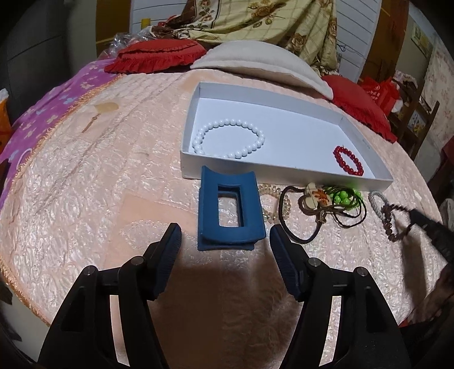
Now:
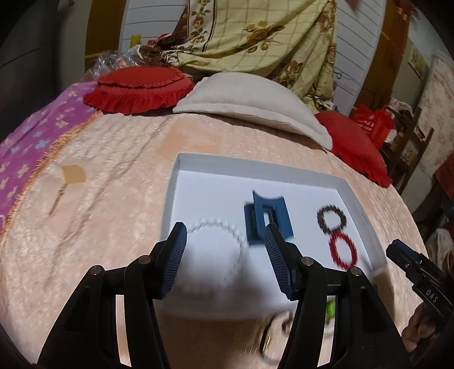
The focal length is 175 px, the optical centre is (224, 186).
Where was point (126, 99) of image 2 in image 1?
[148, 61]
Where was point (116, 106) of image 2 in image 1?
[139, 67]
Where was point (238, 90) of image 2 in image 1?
[245, 50]
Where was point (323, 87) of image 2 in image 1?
[327, 58]
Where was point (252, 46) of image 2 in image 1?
[256, 21]
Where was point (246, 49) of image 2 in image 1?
[252, 25]
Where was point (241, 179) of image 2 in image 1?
[252, 104]
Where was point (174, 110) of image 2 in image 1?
[192, 67]
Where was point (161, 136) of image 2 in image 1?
[183, 79]
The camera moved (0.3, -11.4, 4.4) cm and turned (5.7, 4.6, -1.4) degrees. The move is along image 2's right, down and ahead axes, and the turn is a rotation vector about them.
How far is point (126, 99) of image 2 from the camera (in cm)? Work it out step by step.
In image 1: (148, 61)
Lens distortion: too large to triangulate
Estimated depth ≈ 35.0 cm
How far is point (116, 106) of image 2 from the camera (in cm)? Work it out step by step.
In image 1: (139, 67)
Lens distortion: too large to triangulate
Estimated depth ≈ 35.2 cm
